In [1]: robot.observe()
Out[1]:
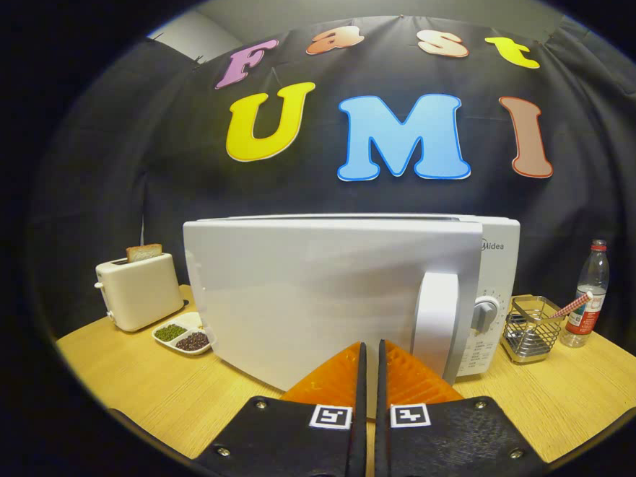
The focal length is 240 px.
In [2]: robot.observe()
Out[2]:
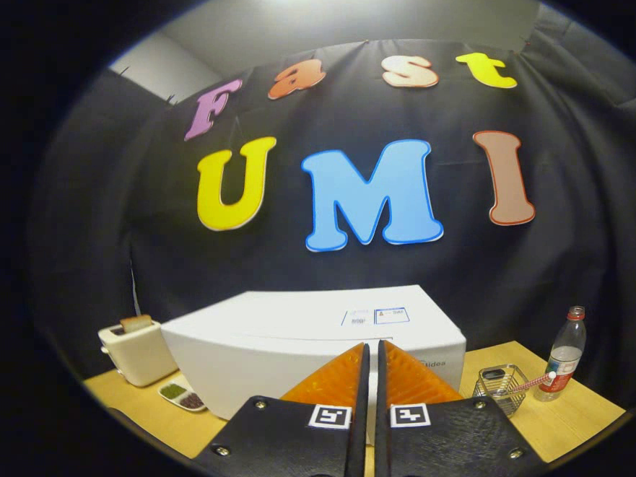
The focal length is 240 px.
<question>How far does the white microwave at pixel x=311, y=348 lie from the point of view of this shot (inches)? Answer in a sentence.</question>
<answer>The camera sees the white microwave at pixel x=311, y=348 at a depth of 7.7 inches.</answer>
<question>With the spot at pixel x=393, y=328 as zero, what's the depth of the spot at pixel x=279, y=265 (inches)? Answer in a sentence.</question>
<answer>In this image, the spot at pixel x=279, y=265 is behind the spot at pixel x=393, y=328 by roughly 14.7 inches.</answer>
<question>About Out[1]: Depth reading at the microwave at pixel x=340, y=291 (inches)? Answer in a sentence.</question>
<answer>From where the picture was taken, the microwave at pixel x=340, y=291 is about 5.7 inches away.</answer>
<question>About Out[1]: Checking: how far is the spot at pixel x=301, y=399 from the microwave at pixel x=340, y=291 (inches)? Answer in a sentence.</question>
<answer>In the real scene, the spot at pixel x=301, y=399 and the microwave at pixel x=340, y=291 are separated by 3.2 inches, point to point.</answer>
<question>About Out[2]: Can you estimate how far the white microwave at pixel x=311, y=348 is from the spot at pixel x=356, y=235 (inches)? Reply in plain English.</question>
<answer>Straight-line distance, the spot at pixel x=356, y=235 to the white microwave at pixel x=311, y=348: 14.6 inches.</answer>
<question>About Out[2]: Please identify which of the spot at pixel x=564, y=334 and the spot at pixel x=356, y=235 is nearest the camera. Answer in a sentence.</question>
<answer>The nearer to the camera, of the spot at pixel x=564, y=334 and the spot at pixel x=356, y=235, is the spot at pixel x=564, y=334.</answer>
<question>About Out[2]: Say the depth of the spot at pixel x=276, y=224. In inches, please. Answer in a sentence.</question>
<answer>The spot at pixel x=276, y=224 appears at a camera distance of 23.8 inches.</answer>
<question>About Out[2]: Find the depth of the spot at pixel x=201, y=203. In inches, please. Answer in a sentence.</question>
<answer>In camera coordinates, the spot at pixel x=201, y=203 has a depth of 27.2 inches.</answer>
